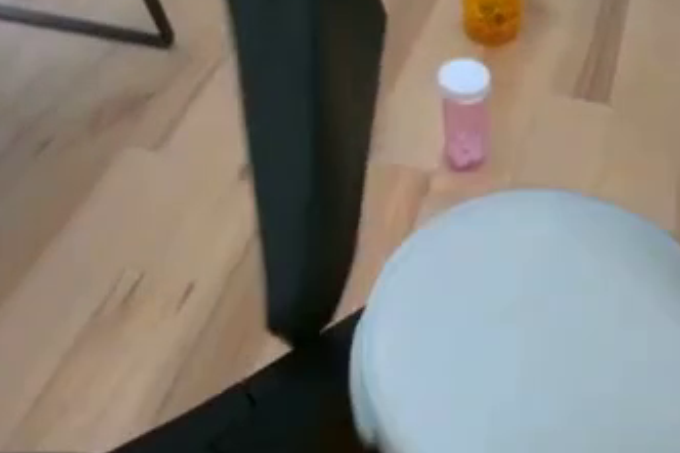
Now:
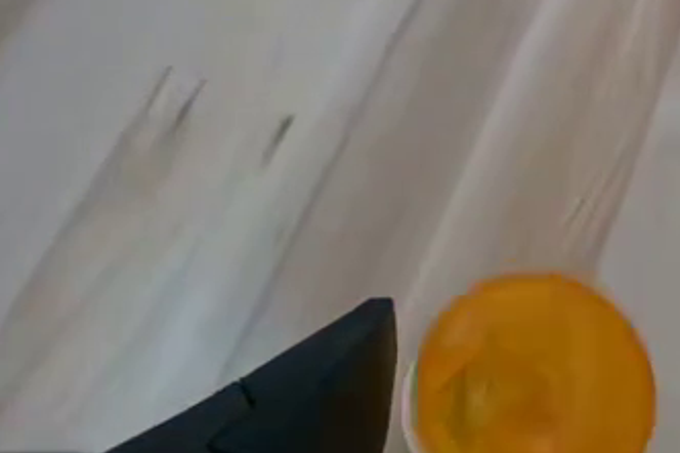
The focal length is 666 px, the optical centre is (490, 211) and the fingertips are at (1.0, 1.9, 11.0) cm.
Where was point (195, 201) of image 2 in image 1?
[137, 336]
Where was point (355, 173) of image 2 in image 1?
[230, 307]
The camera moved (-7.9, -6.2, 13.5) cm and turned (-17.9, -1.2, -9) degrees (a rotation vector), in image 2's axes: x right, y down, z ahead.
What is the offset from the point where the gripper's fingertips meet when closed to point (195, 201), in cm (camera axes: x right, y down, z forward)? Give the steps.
Same point in image 1: (137, 336)
Lens distortion: small
With the camera's turn undone = (137, 336) rotated by (17.9, 1.2, 9) degrees = (155, 71)
Disparity in y = 71 - 201 = -130 px
Pixels from centre = 71 - 211 = -140 px
Depth = (focal length · move down - pixels from centre · move ahead) / disparity = (666 · (-6.2) - (-140) · 13.5) / (-130) = (-4129.2 - (-1890)) / (-130) = -2239.2 / (-130) = 17.2 cm
Right of the camera = (x - centre x) · depth / focal length = (195 - 490) · 17.2 / 666 = -7.6 cm
Down from the camera = (y - centre y) · depth / focal length = (201 - 211) · 17.2 / 666 = -0.3 cm
Offset = (right, down, depth) - fingertips = (-7.6, -0.3, 17.2) - (1.0, 1.9, 11.0) = (-8.6, -2.2, 6.2) cm
Would closing now pinch that exact spot? no
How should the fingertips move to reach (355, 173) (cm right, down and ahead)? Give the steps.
Same point in image 1: (230, 307)
Lens distortion: small
With the camera's turn undone = (230, 307) rotated by (17.9, 1.2, 9) degrees = (247, 57)
Disparity in y = 57 - 173 = -116 px
Pixels from centre = 57 - 211 = -154 px
Depth = (focal length · move down - pixels from centre · move ahead) / disparity = (666 · (-6.2) - (-154) · 13.5) / (-116) = (-4129.2 - (-2079)) / (-116) = -2050.2 / (-116) = 17.7 cm
Right of the camera = (x - centre x) · depth / focal length = (355 - 490) · 17.7 / 666 = -3.6 cm
Down from the camera = (y - centre y) · depth / focal length = (173 - 211) · 17.7 / 666 = -1.0 cm
Offset = (right, down, depth) - fingertips = (-3.6, -1.0, 17.7) - (1.0, 1.9, 11.0) = (-4.6, -2.9, 6.7) cm
Would closing now pinch that exact spot? no
